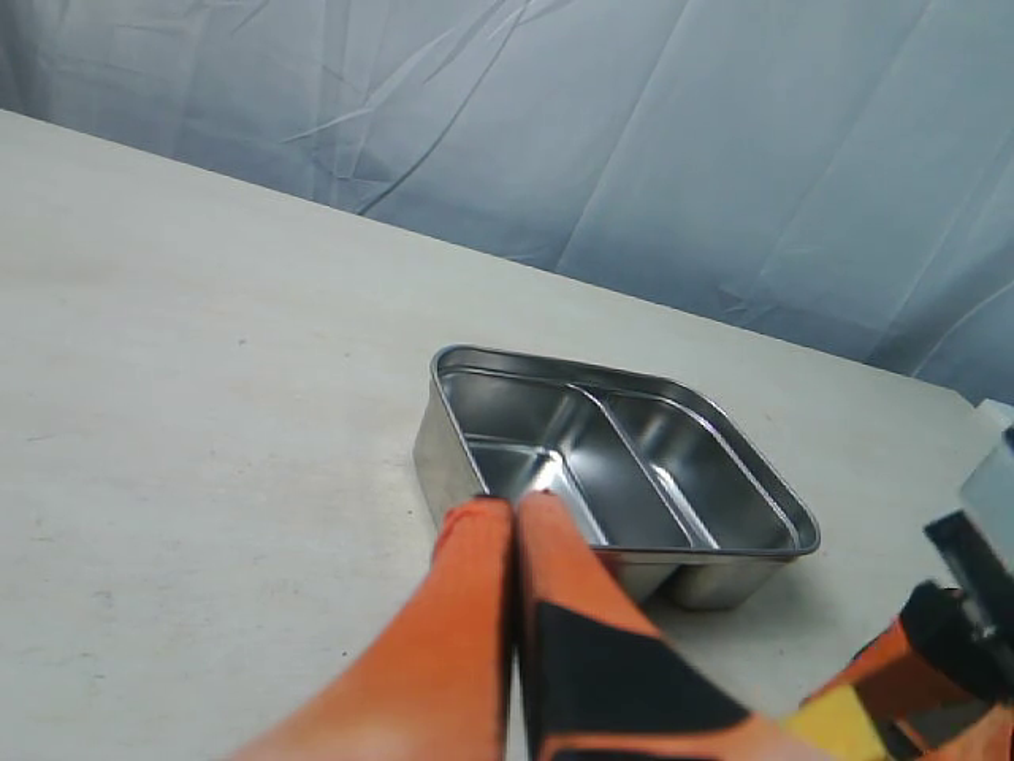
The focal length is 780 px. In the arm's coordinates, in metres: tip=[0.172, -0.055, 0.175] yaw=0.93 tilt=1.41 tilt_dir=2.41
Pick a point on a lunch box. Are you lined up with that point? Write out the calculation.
Lunch box: pixel (434, 460)
Spot straight below the gripper: below the picture
Offset right in the picture ≈ 0.046 m
Offset up in the picture ≈ 0.238 m
Picture right, in the arm's axes = (cos(yaw), sin(yaw)) = (cos(0.93), sin(0.93)) = (0.598, 0.802)
Picture up, in the arm's axes = (-sin(yaw), cos(yaw)) = (-0.802, 0.598)
Move = offset right × picture right + offset up × picture up = 0.046 × (0.598, 0.802) + 0.238 × (-0.802, 0.598) = (-0.163, 0.179) m
New position = tip + move = (0.172, -0.055) + (-0.163, 0.179) = (0.009, 0.124) m
Distance to move = √((-0.163)² + 0.179²) = 0.242 m
Lined up (within 0.02 m)? 0.242 ≥ 0.02, so no
